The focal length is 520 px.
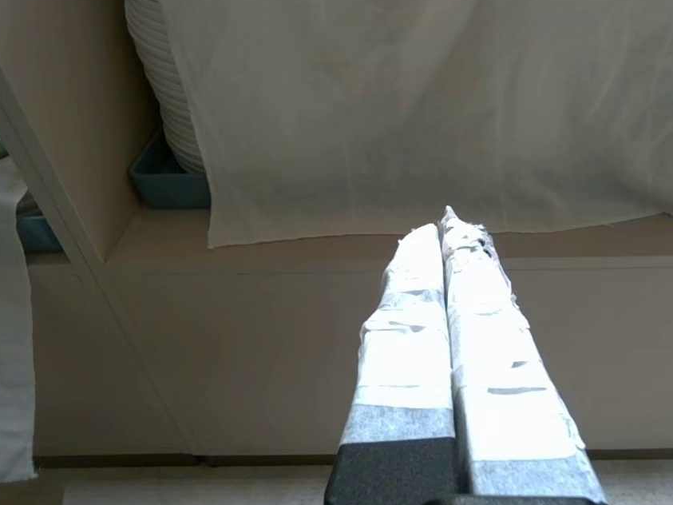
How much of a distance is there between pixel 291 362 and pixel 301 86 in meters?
0.289

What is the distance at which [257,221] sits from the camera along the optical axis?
517 mm

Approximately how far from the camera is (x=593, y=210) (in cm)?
47.5

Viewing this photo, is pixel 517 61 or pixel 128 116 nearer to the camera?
pixel 517 61

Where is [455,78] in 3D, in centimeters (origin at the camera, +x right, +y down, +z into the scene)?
(10.6, -15.4, 44.8)

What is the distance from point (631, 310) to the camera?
0.480 meters

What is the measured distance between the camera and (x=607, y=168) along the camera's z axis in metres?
0.461

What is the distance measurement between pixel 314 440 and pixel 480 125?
450 millimetres

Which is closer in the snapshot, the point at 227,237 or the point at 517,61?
the point at 517,61

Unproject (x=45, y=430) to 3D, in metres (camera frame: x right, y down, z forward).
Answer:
(-0.368, 0.228, 0.694)

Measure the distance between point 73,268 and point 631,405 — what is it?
0.628 meters

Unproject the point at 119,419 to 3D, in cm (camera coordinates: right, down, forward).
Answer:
(-26.9, 21.0, 67.1)

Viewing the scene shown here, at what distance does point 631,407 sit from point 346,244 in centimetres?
40.5

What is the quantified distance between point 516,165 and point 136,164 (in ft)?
1.246

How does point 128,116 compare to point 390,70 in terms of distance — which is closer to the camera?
point 390,70

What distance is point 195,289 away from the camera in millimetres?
517

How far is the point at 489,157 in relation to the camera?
0.475 meters

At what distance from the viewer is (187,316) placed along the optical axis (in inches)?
21.24

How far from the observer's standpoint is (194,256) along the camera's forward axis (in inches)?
19.93

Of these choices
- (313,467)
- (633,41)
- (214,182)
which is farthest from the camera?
(313,467)

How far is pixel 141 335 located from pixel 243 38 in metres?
0.317

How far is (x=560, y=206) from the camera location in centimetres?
47.8

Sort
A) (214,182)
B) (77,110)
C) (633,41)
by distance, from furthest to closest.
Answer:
(214,182)
(77,110)
(633,41)
